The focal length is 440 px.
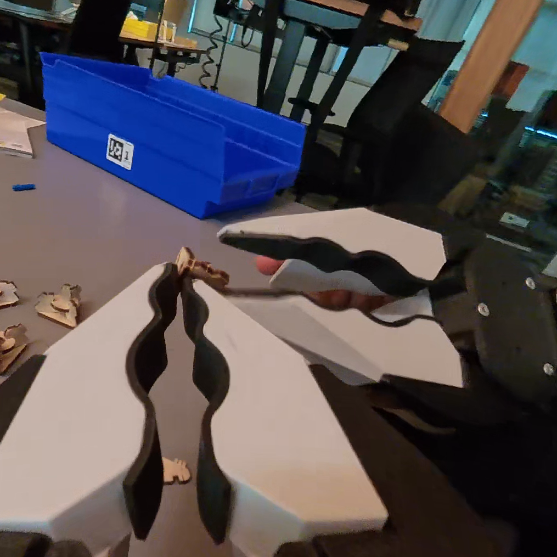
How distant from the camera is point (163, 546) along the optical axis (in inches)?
6.49

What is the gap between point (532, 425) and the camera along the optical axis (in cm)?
28.8

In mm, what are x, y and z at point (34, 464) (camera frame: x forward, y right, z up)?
(63, -40, -30)

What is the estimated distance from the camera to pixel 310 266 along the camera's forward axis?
0.20m

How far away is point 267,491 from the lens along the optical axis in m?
0.07

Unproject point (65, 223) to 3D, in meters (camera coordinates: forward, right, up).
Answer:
(0.377, -0.198, 0.050)

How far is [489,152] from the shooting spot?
5058 mm

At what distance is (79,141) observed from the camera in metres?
0.53

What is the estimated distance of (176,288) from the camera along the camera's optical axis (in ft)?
0.42

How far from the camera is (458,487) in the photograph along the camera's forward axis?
27.9 centimetres

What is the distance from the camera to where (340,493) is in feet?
0.23
